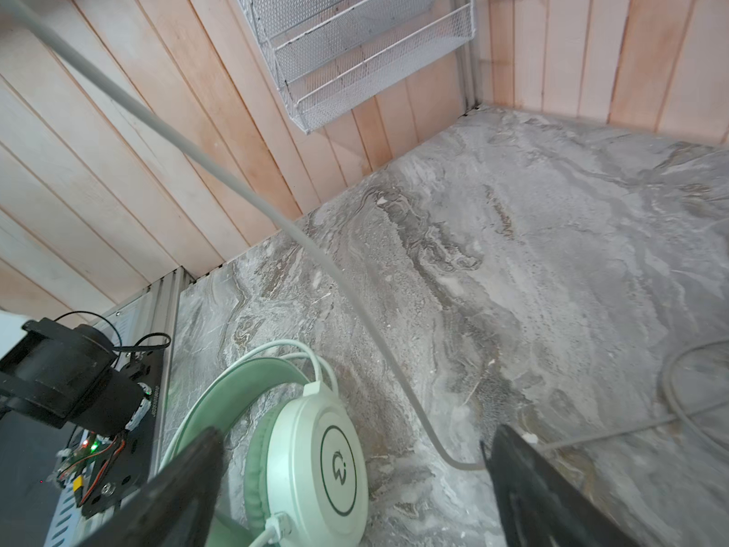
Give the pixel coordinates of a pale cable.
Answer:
(242,189)

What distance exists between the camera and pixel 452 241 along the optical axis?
0.403 meters

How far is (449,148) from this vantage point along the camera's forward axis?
0.569m

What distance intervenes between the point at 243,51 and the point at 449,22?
0.341 m

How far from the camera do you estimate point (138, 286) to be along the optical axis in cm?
62.9

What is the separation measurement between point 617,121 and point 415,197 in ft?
1.037

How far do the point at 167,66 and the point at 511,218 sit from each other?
0.568 metres

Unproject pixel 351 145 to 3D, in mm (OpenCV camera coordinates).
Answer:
(-31, -260, 659)

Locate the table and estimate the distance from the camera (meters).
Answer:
(554, 237), 0.350 meters

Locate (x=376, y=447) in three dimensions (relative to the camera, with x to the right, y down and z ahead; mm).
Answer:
(10, 141, 268)

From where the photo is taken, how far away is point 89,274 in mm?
581

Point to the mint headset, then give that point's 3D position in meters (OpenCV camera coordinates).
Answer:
(317, 455), at (-0.030, 0.107, 0.195)

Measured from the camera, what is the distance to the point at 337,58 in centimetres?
52.5

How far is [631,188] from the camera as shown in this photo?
35.7 centimetres

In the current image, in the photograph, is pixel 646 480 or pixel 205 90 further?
pixel 205 90

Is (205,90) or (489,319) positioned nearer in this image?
(489,319)

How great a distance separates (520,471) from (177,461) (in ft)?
0.290

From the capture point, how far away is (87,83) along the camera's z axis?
450 millimetres

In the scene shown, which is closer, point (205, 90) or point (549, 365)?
point (549, 365)

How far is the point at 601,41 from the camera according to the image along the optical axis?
0.438 m
